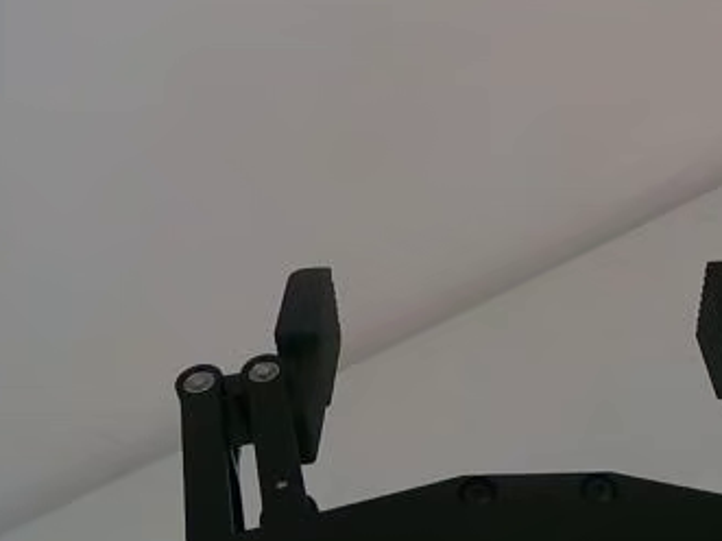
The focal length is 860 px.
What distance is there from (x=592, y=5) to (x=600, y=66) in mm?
33

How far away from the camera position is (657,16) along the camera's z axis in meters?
0.417

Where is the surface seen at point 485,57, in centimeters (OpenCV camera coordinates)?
(5.8, -10.0, 39.3)

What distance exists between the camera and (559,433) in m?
0.335

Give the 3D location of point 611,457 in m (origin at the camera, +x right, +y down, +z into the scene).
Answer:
(0.094, 0.070, 0.318)

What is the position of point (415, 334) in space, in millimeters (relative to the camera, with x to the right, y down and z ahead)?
(29, 33, 452)

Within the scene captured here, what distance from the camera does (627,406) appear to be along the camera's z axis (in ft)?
1.102

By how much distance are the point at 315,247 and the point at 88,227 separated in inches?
3.85

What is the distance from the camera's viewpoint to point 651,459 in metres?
0.311

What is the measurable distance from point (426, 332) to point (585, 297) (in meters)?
0.080

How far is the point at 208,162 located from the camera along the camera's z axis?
367mm

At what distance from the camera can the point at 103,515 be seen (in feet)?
1.262

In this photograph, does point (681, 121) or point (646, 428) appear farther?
point (681, 121)

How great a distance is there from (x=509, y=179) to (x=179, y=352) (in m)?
0.176

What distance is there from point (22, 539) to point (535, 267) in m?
0.265

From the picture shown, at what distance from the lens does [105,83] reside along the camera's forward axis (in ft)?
1.113

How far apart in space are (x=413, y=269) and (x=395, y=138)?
0.233 ft

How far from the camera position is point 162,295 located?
38.6 centimetres

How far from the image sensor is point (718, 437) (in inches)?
12.26
